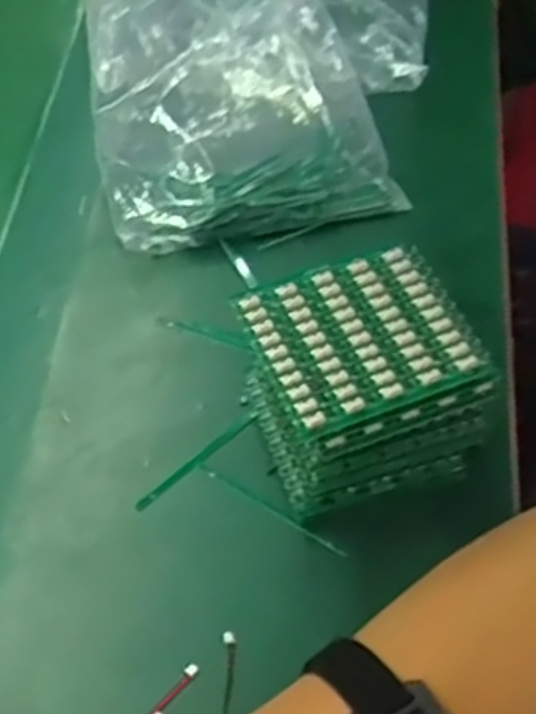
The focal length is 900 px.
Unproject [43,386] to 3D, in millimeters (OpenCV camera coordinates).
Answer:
(-120, 16, 482)

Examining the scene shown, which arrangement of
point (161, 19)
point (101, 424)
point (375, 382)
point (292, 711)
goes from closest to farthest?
point (292, 711)
point (375, 382)
point (101, 424)
point (161, 19)

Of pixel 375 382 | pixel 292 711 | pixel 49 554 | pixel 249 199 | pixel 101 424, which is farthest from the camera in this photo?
pixel 249 199

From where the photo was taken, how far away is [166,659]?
0.392 meters

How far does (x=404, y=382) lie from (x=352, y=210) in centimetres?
19.1

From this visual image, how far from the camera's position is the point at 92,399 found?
18.74 inches

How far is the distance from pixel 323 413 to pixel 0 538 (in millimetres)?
174

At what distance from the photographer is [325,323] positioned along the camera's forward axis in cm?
39.8

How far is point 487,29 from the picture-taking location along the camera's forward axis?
656mm

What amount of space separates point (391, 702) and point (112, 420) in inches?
8.49

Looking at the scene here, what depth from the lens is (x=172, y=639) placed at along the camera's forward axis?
1.303 ft

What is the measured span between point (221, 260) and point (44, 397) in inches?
5.17

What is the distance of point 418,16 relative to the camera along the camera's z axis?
0.658 metres

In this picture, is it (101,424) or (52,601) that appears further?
(101,424)

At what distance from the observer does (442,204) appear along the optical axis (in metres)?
0.662

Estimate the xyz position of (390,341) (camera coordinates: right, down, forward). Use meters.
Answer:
(0.053, -0.007, 0.394)

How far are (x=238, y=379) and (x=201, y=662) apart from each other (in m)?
0.147

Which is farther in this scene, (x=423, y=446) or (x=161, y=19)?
(x=161, y=19)

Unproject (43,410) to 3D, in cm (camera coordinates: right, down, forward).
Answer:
(-11.8, 2.8, 47.3)

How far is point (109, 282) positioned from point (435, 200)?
26.7 cm

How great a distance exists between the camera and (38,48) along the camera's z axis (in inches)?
35.19

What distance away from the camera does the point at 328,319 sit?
0.398 metres
